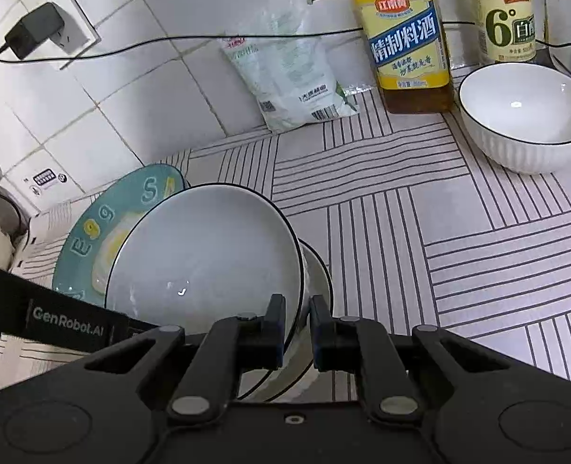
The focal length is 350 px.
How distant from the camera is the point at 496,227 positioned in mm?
229

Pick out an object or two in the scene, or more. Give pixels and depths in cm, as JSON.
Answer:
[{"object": "bottles", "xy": [408, 35], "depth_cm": 26.5}]

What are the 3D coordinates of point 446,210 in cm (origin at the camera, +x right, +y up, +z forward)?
(12.7, 1.6, 25.6)

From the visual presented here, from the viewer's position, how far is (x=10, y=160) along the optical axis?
20.03 inches

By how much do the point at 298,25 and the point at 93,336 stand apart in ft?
1.065

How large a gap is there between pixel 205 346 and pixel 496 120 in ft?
0.961

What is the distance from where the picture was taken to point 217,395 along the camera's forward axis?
61 mm

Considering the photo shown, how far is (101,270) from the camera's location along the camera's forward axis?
36.9 cm

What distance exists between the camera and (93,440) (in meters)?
0.043

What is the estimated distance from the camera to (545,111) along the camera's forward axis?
0.759 ft

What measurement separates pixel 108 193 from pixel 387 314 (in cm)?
36.3

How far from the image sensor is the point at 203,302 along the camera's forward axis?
193 millimetres

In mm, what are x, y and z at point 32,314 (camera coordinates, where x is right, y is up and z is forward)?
(-86, -29, 94)

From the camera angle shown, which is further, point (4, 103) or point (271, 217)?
point (4, 103)

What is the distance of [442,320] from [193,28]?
0.383 m

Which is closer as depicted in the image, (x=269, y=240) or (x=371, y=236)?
(x=269, y=240)

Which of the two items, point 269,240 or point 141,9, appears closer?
point 269,240

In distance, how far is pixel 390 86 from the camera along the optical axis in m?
0.324
